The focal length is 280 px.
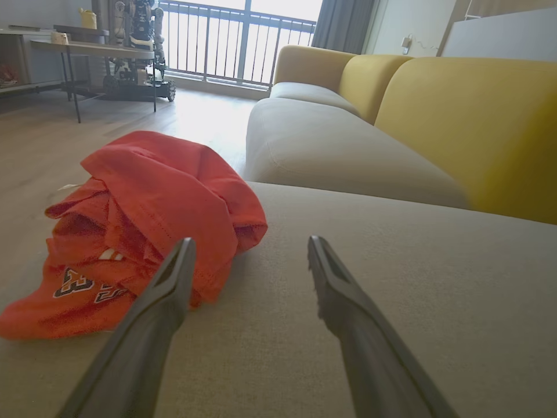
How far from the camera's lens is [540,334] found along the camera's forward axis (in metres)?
0.28

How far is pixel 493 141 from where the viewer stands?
810 mm

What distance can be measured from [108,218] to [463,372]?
0.31 m

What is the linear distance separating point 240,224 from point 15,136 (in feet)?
6.28

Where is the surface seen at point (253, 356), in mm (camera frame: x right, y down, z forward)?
(-19, 113, 211)

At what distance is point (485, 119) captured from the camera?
85.9 cm

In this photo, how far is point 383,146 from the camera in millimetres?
1013

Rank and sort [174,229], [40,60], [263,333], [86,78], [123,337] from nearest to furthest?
[123,337]
[174,229]
[263,333]
[40,60]
[86,78]

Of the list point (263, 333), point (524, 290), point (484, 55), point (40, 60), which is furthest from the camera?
point (40, 60)

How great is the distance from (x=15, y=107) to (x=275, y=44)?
9.568 ft

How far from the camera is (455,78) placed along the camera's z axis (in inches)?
41.58

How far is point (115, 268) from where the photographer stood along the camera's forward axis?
0.640 feet

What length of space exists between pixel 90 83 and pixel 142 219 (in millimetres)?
3354

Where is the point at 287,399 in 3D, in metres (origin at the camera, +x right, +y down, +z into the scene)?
(0.006, 0.133, 0.191)

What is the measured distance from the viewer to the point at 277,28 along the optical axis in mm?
3573

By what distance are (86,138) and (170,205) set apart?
1762 millimetres

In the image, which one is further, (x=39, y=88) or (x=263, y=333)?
(x=39, y=88)

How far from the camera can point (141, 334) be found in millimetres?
65

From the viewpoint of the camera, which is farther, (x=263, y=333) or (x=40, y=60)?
(x=40, y=60)

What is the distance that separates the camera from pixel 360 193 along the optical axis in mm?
750

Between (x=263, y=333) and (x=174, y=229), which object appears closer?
(x=174, y=229)

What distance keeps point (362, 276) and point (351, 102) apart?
7.097 ft

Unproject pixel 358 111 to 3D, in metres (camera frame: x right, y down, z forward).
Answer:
(0.534, -0.660, 2.002)
